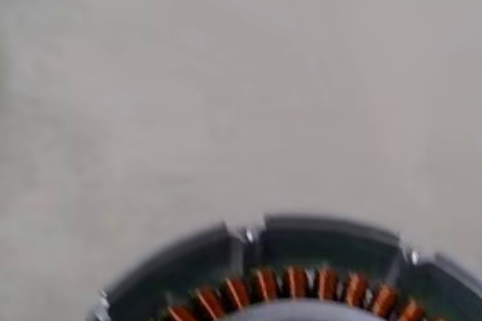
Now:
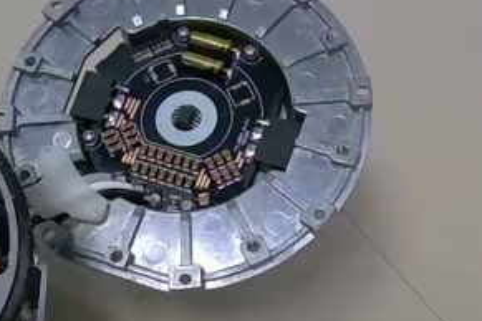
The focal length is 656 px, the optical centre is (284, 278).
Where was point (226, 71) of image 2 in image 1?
out of view
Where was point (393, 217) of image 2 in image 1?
out of view
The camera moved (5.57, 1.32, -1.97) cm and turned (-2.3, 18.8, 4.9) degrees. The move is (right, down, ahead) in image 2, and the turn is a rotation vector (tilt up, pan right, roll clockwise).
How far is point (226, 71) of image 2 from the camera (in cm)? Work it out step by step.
Match in image 1: out of view, so can't triangulate
Depth by eye ≈ 14.4 cm
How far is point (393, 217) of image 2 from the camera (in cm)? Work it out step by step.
Match in image 1: out of view, so can't triangulate
Depth by eye ≈ 18.9 cm
